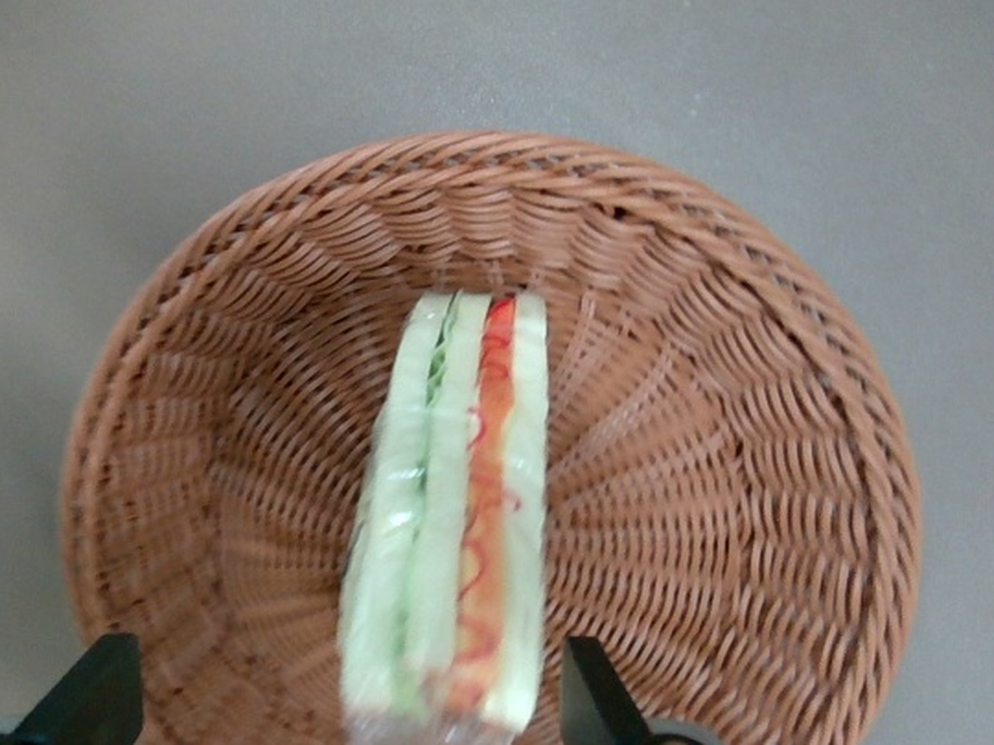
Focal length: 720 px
Q: TCP to the basket seen at (x=700, y=446), side/vertical/depth components?
1: left: 0.123 m; down: 0.024 m; forward: 0.111 m
2: right: 0.123 m; down: 0.024 m; forward: 0.111 m
3: left: 0.123 m; up: 0.024 m; forward: 0.111 m
4: right: 0.123 m; up: 0.024 m; forward: 0.111 m
A: 4
